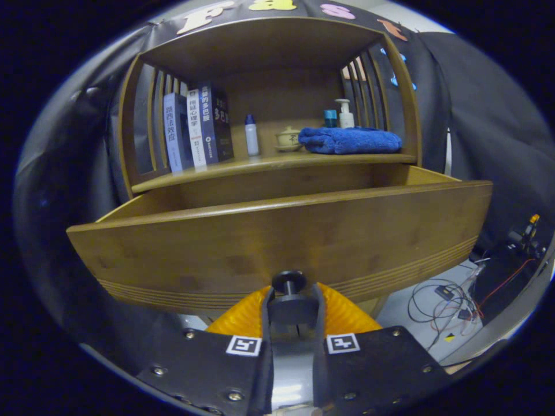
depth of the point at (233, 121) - 0.550 metres
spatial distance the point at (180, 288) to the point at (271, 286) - 0.088 metres
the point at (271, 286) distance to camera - 0.144 metres
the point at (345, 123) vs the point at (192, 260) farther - the point at (345, 123)
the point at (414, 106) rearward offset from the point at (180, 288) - 0.083 metres
